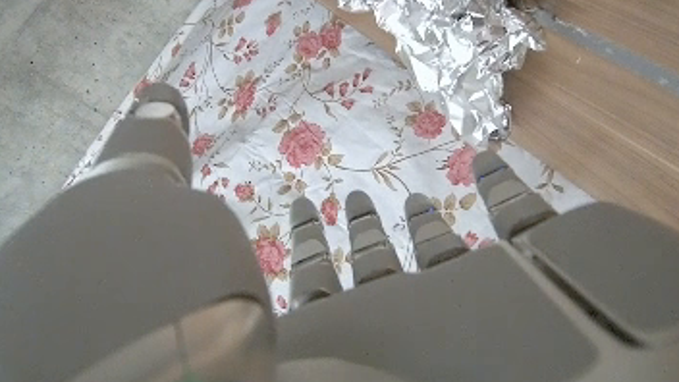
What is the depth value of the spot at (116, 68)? 1034 mm.
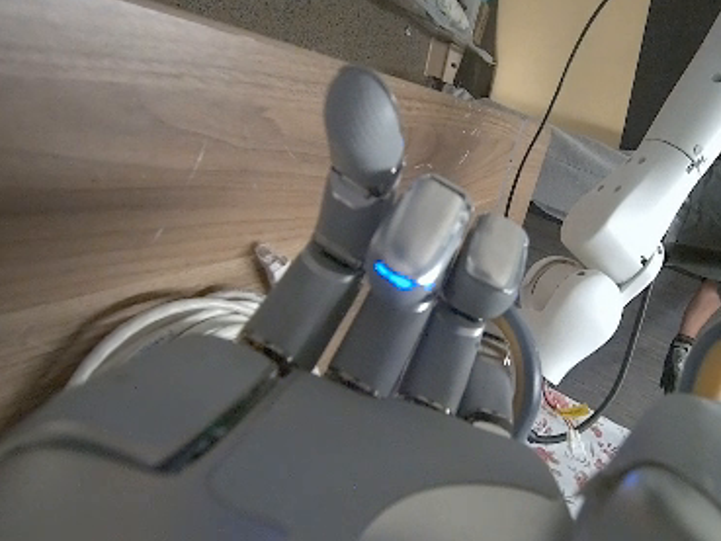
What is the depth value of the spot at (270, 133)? 260 mm.
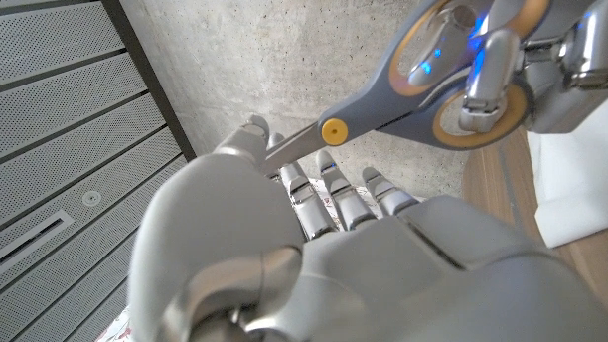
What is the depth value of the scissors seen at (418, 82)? 114 mm.
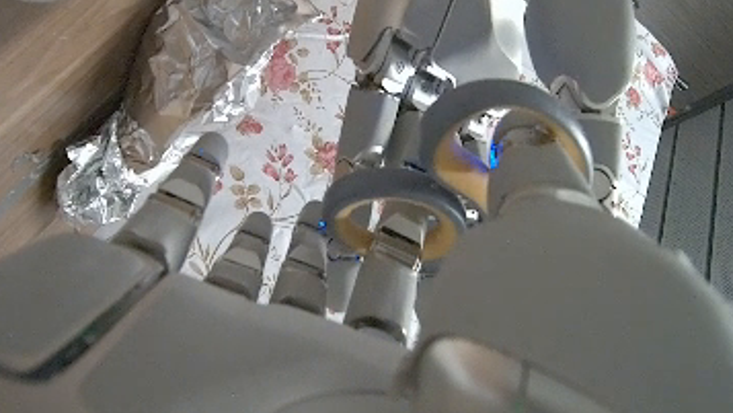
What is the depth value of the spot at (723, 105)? 2088 mm.
